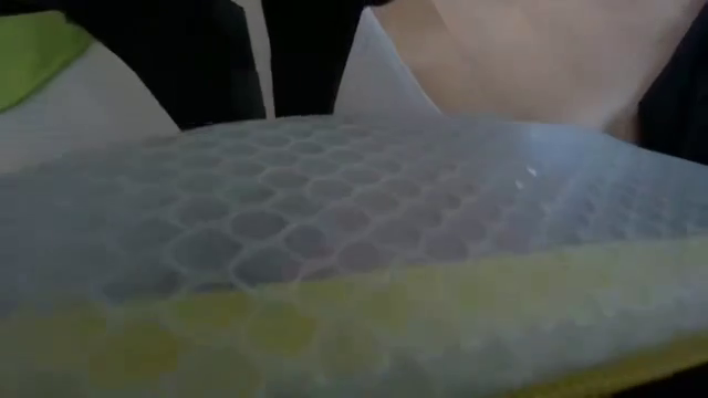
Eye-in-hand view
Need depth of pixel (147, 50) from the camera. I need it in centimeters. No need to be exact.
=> around 7 cm
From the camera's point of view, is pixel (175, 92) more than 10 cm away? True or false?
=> false
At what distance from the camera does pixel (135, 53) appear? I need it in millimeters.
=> around 66 mm
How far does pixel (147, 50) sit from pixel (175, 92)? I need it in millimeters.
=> around 9 mm
